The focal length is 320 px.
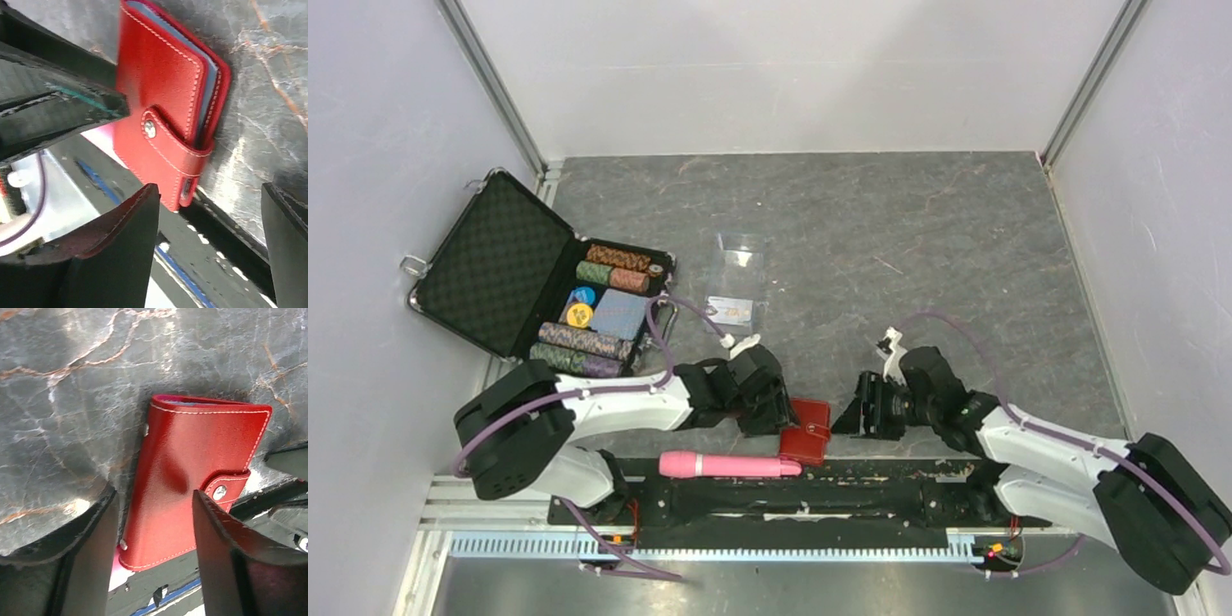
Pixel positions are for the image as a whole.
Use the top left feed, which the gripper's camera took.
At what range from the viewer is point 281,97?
4.76 inches

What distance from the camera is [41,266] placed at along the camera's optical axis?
5.3cm

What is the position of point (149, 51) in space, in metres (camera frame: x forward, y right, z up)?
(0.160, -0.002, 0.051)

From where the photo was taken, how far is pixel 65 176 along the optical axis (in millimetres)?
452

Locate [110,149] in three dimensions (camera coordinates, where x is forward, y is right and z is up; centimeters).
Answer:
(26.4, -3.3, 0.4)

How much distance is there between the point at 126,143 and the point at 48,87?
6.4 cm

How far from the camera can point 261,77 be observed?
0.415ft

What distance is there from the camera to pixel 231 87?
0.470 feet

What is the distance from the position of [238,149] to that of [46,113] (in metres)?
0.100

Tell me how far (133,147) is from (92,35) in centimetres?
9.7

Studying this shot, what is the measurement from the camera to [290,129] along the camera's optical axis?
0.123 m

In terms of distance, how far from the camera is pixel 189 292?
0.249 meters

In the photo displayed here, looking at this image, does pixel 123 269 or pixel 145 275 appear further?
pixel 145 275

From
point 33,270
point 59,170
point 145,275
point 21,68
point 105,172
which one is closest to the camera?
point 33,270

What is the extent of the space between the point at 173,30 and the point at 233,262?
13.9 cm

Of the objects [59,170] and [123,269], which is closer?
[123,269]

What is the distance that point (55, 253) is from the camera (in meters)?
0.075
